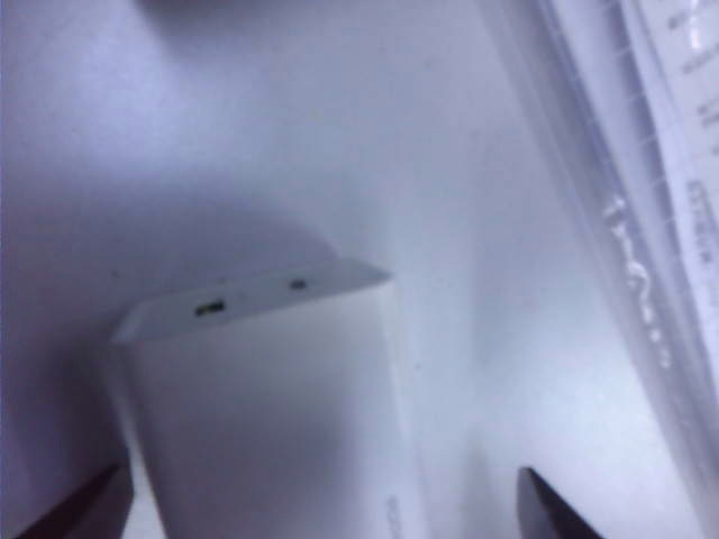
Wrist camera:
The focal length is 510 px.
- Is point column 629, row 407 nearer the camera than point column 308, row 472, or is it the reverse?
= point column 308, row 472
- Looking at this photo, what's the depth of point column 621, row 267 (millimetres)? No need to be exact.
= 125
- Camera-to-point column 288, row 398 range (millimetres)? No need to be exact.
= 76
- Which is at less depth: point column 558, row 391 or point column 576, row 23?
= point column 576, row 23
